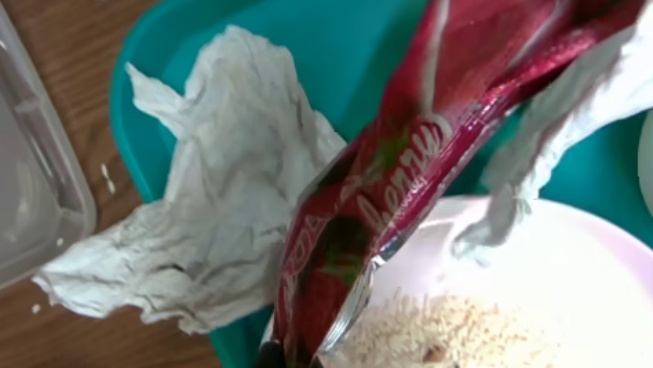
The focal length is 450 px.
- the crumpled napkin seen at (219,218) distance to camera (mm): 185
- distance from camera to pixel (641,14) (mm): 86
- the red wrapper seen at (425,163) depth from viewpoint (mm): 84
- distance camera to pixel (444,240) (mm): 191
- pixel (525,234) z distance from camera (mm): 187
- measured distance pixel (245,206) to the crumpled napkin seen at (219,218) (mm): 12
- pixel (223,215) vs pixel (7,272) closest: pixel (223,215)
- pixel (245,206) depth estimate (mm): 188
